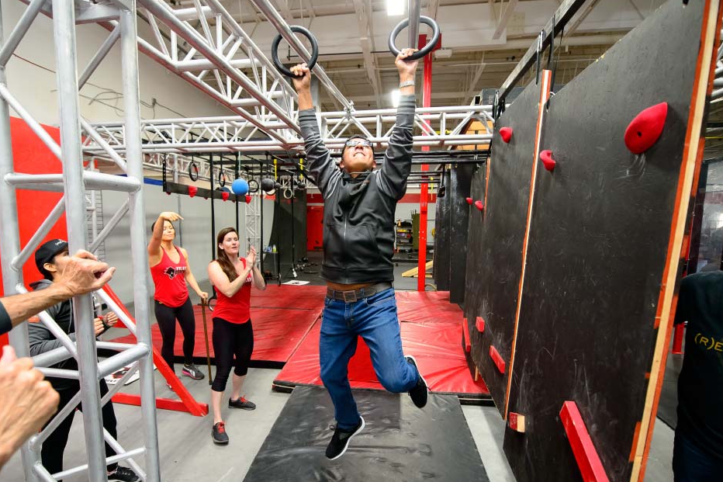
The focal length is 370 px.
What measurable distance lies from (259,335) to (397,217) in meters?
14.3

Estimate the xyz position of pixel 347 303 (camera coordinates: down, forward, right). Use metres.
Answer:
(0.36, 2.10, -0.09)

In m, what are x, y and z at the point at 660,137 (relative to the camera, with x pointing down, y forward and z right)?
(-0.34, 1.34, 0.99)

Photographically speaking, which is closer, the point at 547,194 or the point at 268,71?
the point at 547,194

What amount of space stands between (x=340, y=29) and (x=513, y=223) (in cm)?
642

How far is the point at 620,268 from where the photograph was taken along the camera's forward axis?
1.48 m

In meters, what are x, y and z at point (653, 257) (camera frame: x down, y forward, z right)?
(0.06, 1.31, 0.97)

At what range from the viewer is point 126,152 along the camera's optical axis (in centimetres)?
155

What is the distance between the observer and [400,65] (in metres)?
2.04

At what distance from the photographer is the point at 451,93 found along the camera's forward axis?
474 inches

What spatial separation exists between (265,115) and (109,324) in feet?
12.8

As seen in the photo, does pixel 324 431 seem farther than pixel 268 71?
No

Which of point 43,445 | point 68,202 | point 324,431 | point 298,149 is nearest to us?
point 68,202

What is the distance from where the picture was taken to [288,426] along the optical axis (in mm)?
2853

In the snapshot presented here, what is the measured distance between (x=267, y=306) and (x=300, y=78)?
5266mm

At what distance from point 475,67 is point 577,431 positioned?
34.1 feet

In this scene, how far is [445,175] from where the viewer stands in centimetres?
837

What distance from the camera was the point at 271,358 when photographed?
169 inches

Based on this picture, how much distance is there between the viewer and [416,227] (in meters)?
17.0

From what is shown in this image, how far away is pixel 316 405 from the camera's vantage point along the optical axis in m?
3.20

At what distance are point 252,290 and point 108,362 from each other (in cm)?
714

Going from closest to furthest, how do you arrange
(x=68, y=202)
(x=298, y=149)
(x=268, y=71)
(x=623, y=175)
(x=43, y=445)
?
(x=68, y=202)
(x=623, y=175)
(x=43, y=445)
(x=268, y=71)
(x=298, y=149)

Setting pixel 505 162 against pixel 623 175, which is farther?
pixel 505 162
